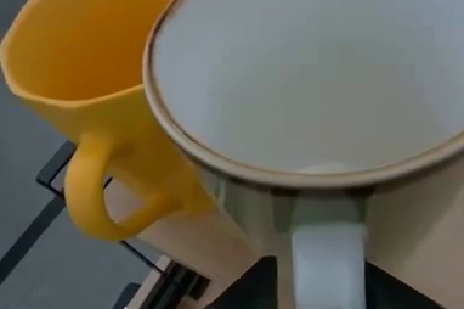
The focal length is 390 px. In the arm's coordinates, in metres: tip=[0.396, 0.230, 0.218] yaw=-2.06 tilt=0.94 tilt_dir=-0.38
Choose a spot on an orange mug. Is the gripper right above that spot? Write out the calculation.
Orange mug: at (85, 71)
Spot straight below the gripper: (318, 277)
Offset right in the image ~ -0.097 m
Offset up in the image ~ 0.100 m
Image right, in the arm's axes = (cos(yaw), sin(yaw)) = (cos(-2.06), sin(-2.06)) = (-0.470, -0.883)
Image up, in the arm's axes = (-sin(yaw), cos(yaw)) = (0.883, -0.470)
Move = offset right * image right + offset up * image up = -0.097 * (-0.470, -0.883) + 0.100 * (0.883, -0.470) = (0.134, 0.039) m
New position = tip + move = (0.396, 0.230) + (0.134, 0.039) = (0.530, 0.269) m
Length of the move = sqrt(0.134**2 + 0.039**2) = 0.140 m
Lined up (within 0.02 m)? 0.140 >= 0.02, so no
